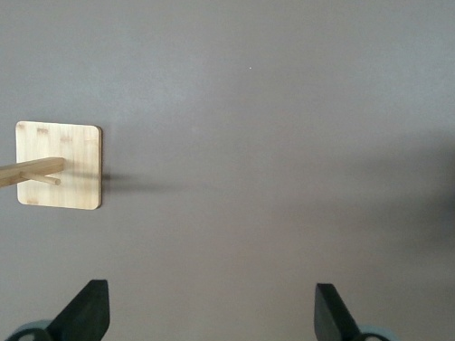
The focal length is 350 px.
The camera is 64.8 cm above the table.
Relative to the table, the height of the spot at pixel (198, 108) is 0.0 cm.
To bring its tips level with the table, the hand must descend 49.4 cm.
